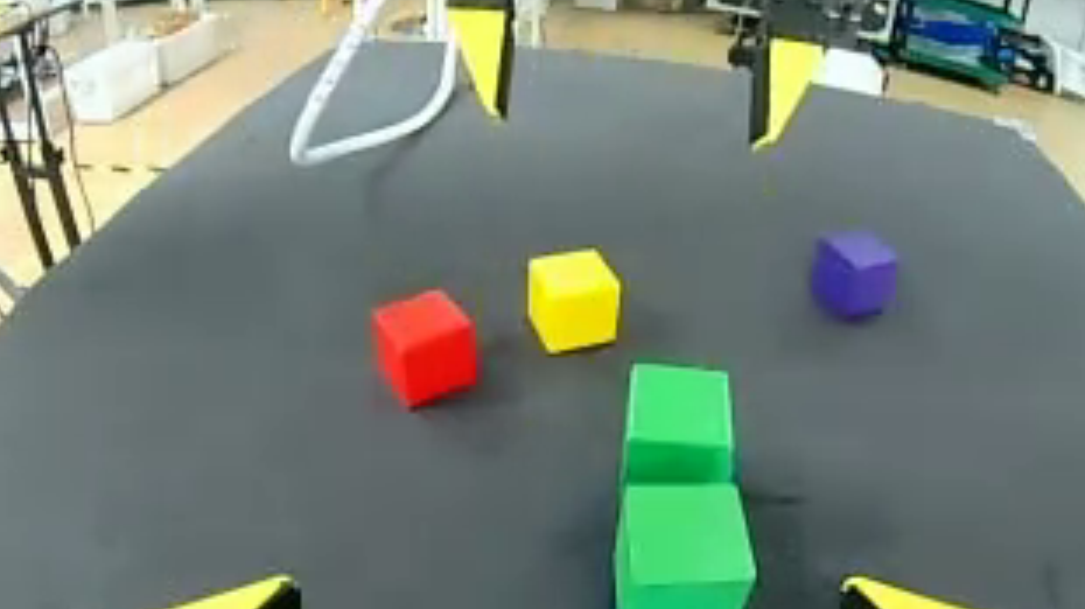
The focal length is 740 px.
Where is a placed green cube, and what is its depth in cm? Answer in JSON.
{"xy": [680, 551], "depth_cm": 16.9}
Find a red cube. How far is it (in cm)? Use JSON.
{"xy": [421, 337], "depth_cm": 27.1}
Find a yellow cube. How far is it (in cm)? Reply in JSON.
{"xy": [568, 285], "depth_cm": 30.6}
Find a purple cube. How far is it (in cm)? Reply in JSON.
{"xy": [859, 271], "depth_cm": 33.5}
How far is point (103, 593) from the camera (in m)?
0.20
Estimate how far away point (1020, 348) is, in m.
0.34
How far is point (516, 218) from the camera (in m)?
0.40
